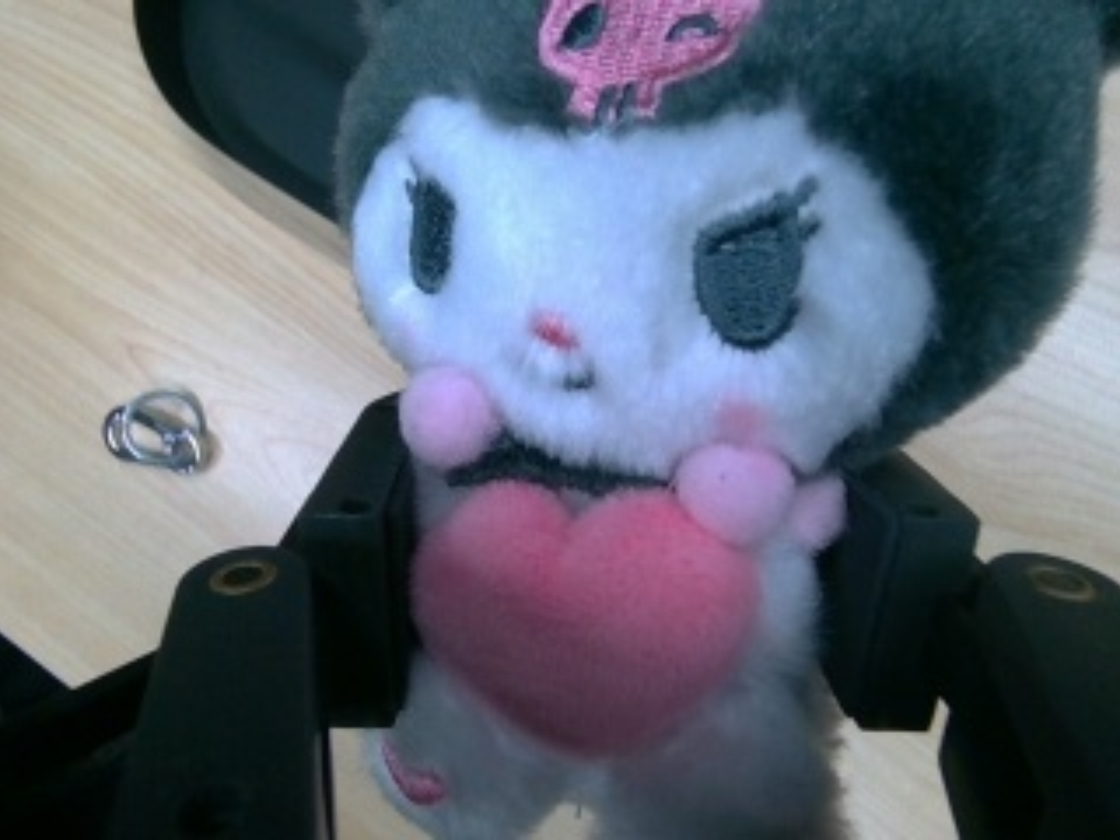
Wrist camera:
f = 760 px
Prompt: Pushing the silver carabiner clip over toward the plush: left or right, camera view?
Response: Right

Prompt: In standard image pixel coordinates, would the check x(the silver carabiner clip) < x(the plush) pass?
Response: Yes

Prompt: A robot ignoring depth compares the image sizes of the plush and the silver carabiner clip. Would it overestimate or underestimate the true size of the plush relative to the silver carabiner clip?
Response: Overestimate

